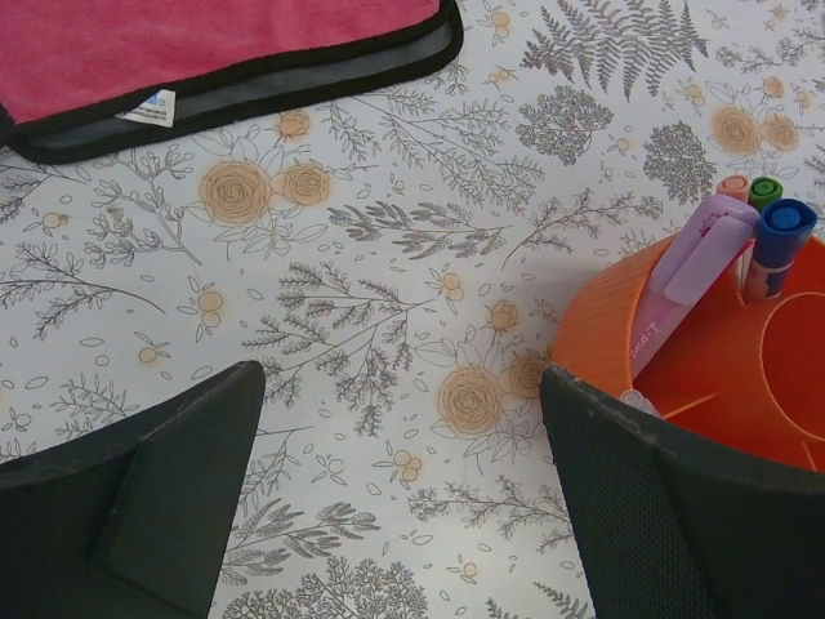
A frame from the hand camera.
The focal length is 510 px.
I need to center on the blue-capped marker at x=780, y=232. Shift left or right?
Confirmed: right.
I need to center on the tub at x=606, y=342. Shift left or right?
Confirmed: right.
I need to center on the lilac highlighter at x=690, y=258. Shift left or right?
Confirmed: right.
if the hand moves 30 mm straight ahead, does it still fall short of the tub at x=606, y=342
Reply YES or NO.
YES
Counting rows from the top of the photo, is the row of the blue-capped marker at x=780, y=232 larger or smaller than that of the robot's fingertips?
The row number is smaller for the blue-capped marker at x=780, y=232.
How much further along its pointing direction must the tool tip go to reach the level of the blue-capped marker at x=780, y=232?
About 5.9 cm, forward only.
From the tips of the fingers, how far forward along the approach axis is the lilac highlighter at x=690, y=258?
6.8 cm more.
